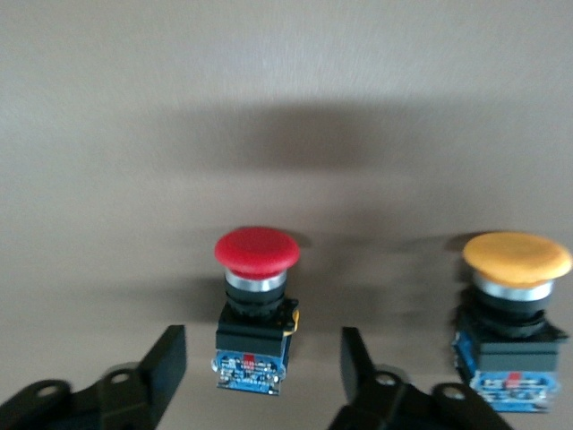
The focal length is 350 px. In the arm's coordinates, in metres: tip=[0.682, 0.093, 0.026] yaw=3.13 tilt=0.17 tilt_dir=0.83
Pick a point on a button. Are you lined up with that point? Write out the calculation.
Button: pixel (255, 301)
Where the gripper would land: (266, 341)
Error right in the image ≈ -0.005 m
Error up in the image ≈ 0.020 m
Image right, in the arm's axes = (cos(yaw), sin(yaw)) = (cos(3.13), sin(3.13)) = (-1.000, 0.012)
Image up, in the arm's axes = (-sin(yaw), cos(yaw)) = (-0.012, -1.000)
Move = error right × image right + error up × image up = -0.005 × (-1.000, 0.012) + 0.020 × (-0.012, -1.000) = (0.005, -0.020) m
Target = tip + move = (0.682, 0.093) + (0.005, -0.020) = (0.687, 0.073) m
Distance to move = √(0.005² + (-0.020)²) = 0.021 m
Lined up (within 0.02 m)? 0.021 ≥ 0.02, so no
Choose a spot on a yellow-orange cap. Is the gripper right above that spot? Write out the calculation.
Yellow-orange cap: pixel (517, 258)
Where the gripper would land: (266, 341)
Error right in the image ≈ 0.110 m
Error up in the image ≈ 0.043 m
Image right, in the arm's axes = (cos(yaw), sin(yaw)) = (cos(3.13), sin(3.13)) = (-1.000, 0.012)
Image up, in the arm's axes = (-sin(yaw), cos(yaw)) = (-0.012, -1.000)
Move = error right × image right + error up × image up = 0.110 × (-1.000, 0.012) + 0.043 × (-0.012, -1.000) = (-0.111, -0.042) m
Target = tip + move = (0.682, 0.093) + (-0.111, -0.042) = (0.571, 0.051) m
Distance to move = √((-0.111)² + (-0.042)²) = 0.119 m
Lined up (within 0.02 m)? 0.119 ≥ 0.02, so no
